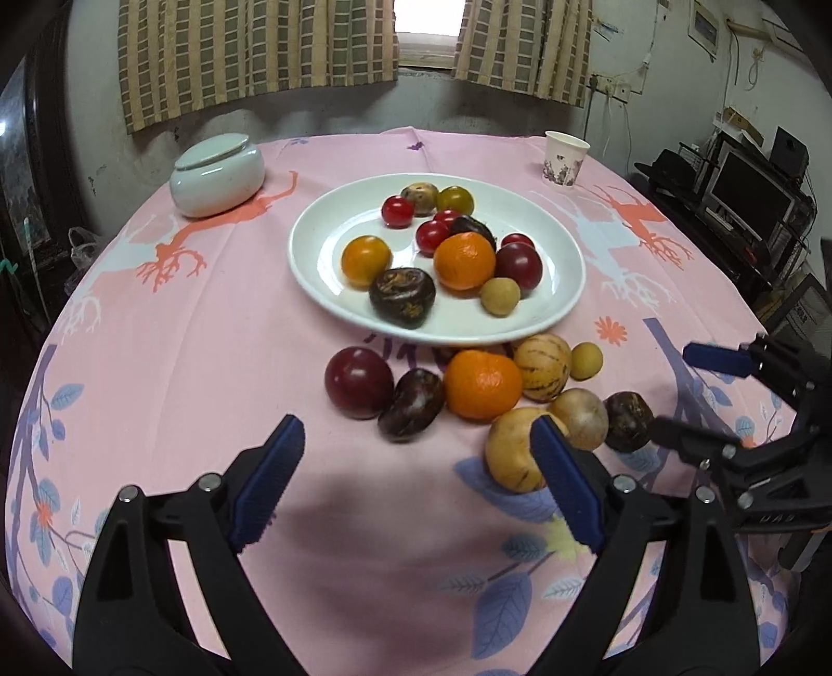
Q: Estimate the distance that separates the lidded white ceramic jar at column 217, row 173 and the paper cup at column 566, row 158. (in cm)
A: Approximately 47.5 cm
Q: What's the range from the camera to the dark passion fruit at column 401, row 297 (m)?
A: Approximately 0.203 m
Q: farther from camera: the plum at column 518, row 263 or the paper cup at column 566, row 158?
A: The paper cup
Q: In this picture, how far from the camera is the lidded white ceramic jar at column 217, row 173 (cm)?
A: Approximately 29.6 cm
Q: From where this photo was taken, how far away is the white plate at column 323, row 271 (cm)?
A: Approximately 25.1 cm
